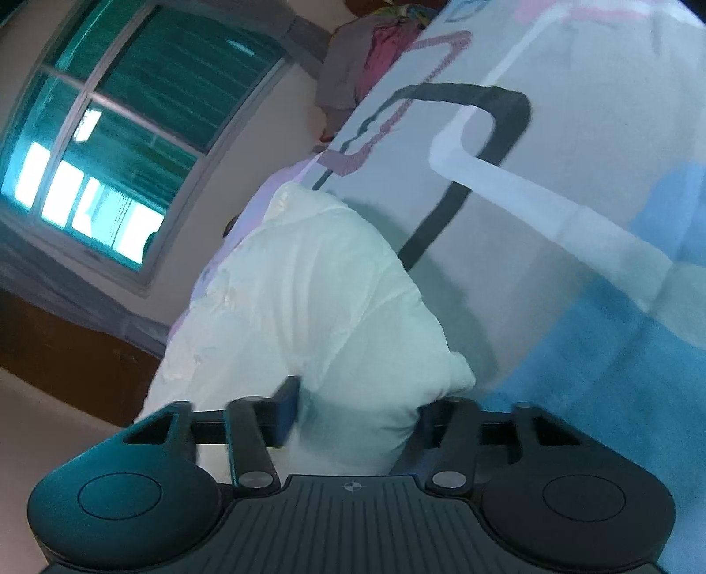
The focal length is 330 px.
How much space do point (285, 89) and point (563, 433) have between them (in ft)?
6.531

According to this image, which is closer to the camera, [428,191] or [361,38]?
[428,191]

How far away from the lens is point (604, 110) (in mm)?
133

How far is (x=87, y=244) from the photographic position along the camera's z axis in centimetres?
156.0

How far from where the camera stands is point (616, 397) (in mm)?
95

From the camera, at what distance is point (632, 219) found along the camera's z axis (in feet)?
0.357

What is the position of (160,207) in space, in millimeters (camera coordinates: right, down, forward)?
(-1172, -614, 1674)

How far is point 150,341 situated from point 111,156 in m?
1.192

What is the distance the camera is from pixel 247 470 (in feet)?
0.200

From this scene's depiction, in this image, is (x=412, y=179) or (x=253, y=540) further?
(x=412, y=179)

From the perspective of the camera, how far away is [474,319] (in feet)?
0.536

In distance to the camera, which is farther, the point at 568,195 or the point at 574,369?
the point at 568,195

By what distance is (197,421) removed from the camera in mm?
83

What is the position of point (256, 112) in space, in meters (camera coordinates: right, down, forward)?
(-0.554, -1.104, 1.558)

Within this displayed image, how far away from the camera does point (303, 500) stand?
5.4 cm

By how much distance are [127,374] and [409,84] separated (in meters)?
2.494

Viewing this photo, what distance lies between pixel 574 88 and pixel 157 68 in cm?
206.3

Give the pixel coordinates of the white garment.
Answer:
[308, 287]
